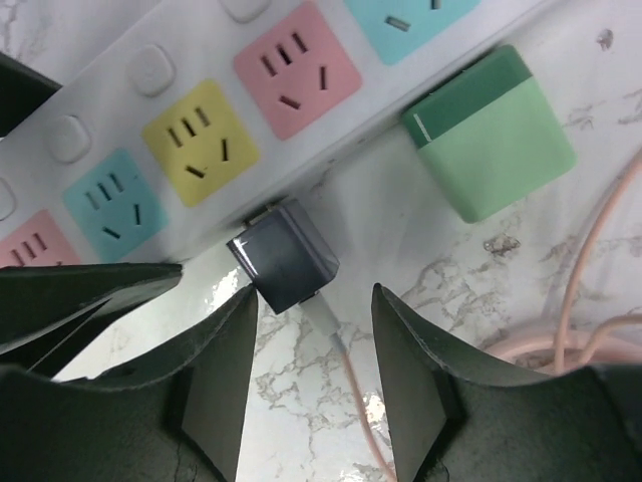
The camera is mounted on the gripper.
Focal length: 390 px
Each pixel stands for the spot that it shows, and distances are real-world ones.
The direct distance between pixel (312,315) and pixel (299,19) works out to 0.11 meters.
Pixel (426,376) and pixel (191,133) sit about 0.11 meters from each other.
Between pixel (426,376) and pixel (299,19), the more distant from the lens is pixel (299,19).
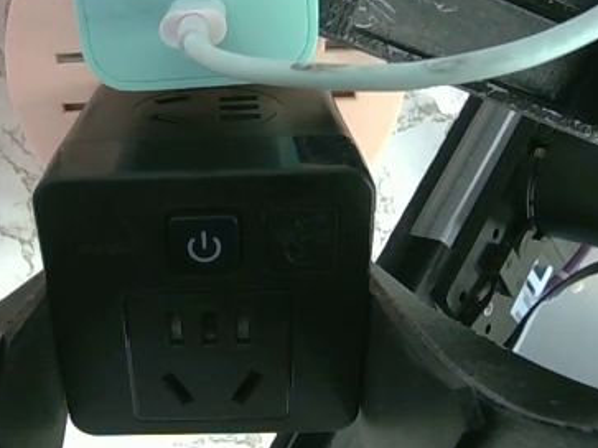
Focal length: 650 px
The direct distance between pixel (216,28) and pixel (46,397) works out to 0.08 meters.
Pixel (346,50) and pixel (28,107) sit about 0.08 meters from each other.
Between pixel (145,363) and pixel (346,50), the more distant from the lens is pixel (346,50).
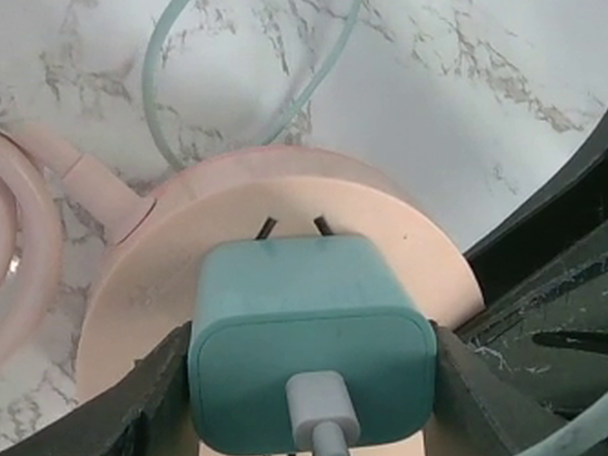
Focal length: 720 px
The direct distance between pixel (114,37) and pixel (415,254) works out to 0.13 meters.
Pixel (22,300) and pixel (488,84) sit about 0.22 meters from each other.
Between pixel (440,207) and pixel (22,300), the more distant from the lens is pixel (440,207).
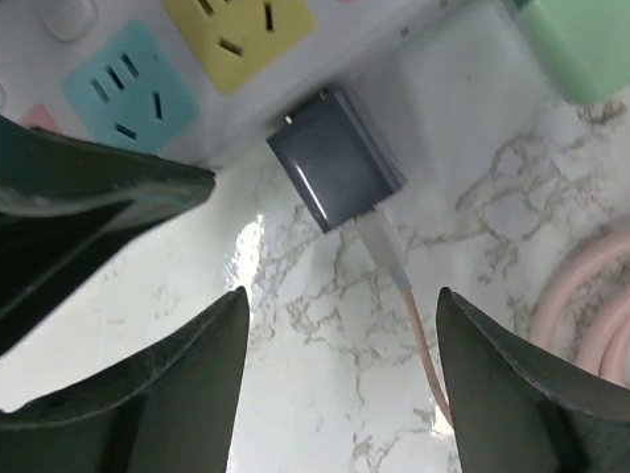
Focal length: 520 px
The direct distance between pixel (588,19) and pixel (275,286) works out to 0.13 meters.
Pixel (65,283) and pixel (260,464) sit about 0.11 meters from each other.
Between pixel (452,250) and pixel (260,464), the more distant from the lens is pixel (260,464).
